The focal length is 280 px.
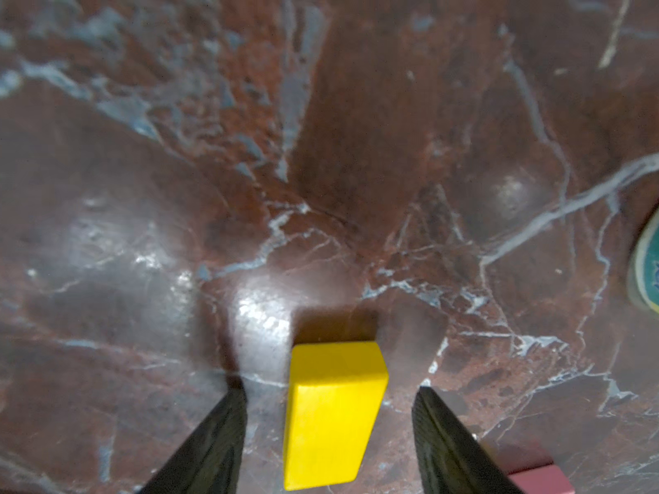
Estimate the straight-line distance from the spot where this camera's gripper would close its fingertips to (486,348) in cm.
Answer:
6.4

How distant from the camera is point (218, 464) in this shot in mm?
73

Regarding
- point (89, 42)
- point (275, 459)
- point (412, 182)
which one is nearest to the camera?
point (89, 42)

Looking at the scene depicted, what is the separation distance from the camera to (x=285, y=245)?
0.07 metres

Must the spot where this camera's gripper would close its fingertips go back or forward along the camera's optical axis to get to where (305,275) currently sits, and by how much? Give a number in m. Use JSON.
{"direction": "back", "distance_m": 0.017}

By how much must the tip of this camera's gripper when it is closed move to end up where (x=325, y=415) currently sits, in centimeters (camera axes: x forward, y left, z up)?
(-1.0, 0.2, 0.1)

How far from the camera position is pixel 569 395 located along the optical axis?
0.14 meters

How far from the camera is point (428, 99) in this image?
62mm

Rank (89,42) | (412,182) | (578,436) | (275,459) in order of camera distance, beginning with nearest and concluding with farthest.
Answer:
(89,42), (412,182), (275,459), (578,436)

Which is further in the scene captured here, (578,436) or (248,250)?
(578,436)

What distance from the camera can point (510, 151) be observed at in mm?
71

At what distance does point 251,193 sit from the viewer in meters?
0.07

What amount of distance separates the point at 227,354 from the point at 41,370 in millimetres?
50

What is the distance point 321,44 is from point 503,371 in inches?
5.26

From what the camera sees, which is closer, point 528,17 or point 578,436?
point 528,17

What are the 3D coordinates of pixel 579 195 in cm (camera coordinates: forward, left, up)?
(8.2, -7.4, 1.4)

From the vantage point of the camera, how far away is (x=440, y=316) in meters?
0.10

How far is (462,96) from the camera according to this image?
0.06 m

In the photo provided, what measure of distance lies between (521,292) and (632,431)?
0.18 metres

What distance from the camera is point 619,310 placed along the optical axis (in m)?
0.11

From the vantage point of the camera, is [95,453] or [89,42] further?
[95,453]

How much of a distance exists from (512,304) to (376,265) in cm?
5.7

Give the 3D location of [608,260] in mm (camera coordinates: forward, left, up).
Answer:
(97, -98, -5)

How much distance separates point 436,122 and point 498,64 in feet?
0.05

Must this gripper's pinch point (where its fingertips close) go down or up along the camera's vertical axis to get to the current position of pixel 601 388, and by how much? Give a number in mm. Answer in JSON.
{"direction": "down", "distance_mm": 19}

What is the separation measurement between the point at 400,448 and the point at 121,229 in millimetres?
145

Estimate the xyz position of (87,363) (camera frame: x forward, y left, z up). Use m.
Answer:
(0.080, 0.069, -0.031)
